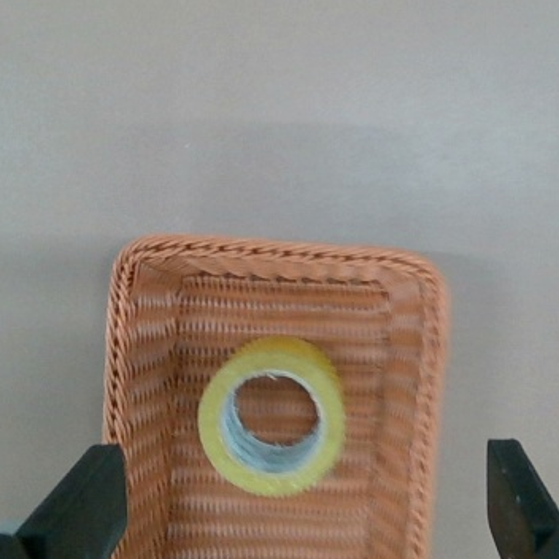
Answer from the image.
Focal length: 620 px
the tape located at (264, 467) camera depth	46.8 cm
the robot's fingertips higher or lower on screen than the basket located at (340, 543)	higher
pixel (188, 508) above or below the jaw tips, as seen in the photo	below
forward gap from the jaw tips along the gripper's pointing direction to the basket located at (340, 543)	32.1 cm
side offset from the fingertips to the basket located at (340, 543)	right by 0.9 cm
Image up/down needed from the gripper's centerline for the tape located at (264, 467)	down
